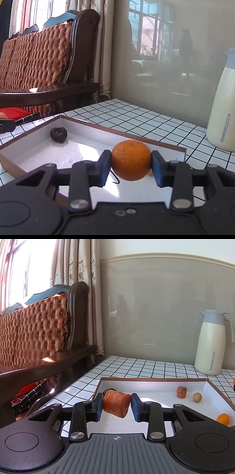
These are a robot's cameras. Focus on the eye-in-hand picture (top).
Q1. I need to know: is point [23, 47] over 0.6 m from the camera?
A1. yes

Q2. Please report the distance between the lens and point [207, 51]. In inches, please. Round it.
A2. approximately 19 in

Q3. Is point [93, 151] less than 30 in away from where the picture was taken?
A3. yes

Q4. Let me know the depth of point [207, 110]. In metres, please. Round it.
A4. approximately 0.53 m

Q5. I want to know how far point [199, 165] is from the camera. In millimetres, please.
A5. approximately 347 mm

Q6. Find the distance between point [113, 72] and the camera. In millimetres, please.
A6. approximately 786 mm

